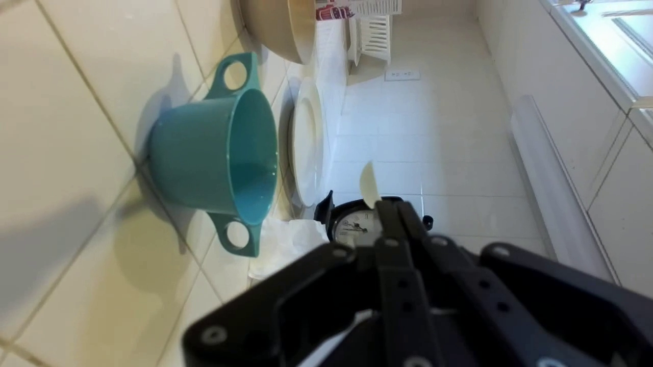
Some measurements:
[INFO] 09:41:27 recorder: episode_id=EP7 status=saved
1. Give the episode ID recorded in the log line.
EP7
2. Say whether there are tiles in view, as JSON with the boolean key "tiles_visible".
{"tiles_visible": true}
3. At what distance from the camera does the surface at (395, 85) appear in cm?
126.0 centimetres or so.
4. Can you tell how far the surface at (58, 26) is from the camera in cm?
Maybe 17.5 centimetres.
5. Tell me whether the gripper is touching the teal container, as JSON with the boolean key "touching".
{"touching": false}
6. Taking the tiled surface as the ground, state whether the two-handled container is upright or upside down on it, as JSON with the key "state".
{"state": "upright"}
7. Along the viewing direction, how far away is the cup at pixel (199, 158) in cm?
Around 22.4 centimetres.
